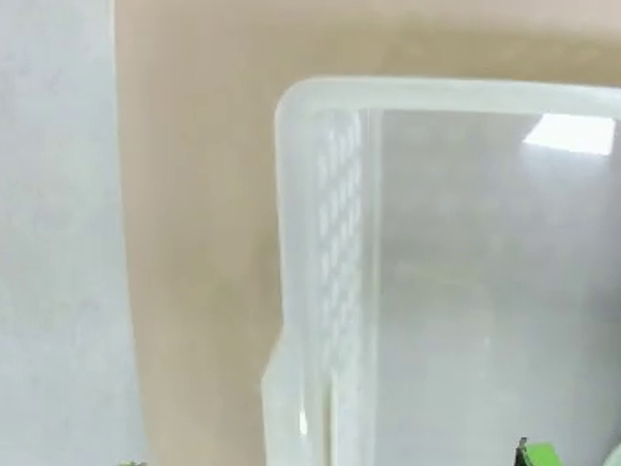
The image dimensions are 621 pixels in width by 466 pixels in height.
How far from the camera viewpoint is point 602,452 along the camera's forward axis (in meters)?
0.23

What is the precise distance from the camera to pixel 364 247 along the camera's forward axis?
0.707 ft

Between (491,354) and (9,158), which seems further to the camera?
(9,158)

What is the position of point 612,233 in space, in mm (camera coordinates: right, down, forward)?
(100, -1, 199)

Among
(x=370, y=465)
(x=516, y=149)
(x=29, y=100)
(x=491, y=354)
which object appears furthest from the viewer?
(x=29, y=100)

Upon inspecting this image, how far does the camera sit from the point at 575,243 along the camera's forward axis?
20.3 cm

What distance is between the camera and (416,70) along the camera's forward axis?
19.5 centimetres

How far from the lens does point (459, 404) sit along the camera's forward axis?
0.23 meters

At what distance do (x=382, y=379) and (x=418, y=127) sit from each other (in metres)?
0.09

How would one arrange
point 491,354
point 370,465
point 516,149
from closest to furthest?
point 516,149 → point 491,354 → point 370,465

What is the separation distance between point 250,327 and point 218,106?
80mm

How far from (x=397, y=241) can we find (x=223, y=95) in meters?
0.07

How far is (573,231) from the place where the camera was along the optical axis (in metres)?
0.20

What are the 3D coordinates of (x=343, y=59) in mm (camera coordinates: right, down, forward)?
(10, -54, 197)

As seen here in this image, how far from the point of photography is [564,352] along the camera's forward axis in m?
0.22

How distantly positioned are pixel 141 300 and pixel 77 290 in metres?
1.12

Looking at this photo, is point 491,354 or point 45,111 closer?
point 491,354

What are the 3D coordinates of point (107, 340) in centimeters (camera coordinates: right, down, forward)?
(-42.5, 22.1, 129.7)

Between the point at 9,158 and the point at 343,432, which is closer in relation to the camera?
the point at 343,432

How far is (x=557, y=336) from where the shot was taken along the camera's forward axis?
0.21m

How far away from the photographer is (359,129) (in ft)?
0.65

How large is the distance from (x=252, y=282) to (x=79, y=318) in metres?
1.17

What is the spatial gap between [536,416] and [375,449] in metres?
0.06
